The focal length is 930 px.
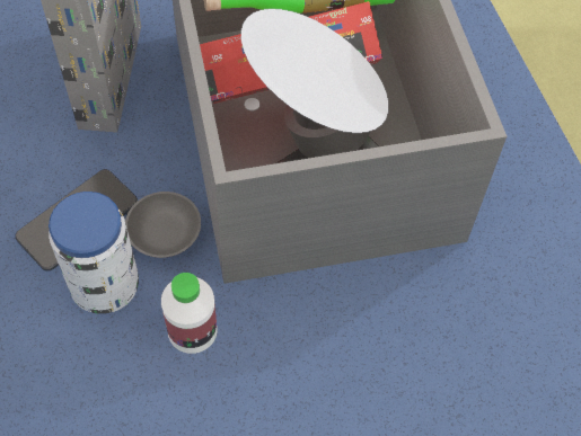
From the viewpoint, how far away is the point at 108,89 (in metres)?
1.144

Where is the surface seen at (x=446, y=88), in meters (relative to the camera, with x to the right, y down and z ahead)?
(0.179, -0.150, 1.083)

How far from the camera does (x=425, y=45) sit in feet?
3.710

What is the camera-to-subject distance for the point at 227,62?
112.3 cm

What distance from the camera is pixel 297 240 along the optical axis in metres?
1.054

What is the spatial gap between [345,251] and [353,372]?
0.464 feet

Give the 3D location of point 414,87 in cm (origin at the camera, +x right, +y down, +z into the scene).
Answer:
(16.0, -16.9, 120.9)

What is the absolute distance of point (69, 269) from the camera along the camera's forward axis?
99.3 cm

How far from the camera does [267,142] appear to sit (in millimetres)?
1212

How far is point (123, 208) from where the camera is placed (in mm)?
1149

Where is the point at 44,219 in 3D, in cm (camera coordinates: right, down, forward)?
(-30.4, 0.2, 113.9)

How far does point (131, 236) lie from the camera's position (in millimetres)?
1121

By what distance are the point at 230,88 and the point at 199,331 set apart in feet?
0.995

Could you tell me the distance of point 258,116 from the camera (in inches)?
48.53

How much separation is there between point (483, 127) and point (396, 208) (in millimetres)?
131

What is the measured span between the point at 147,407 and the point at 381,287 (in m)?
0.306
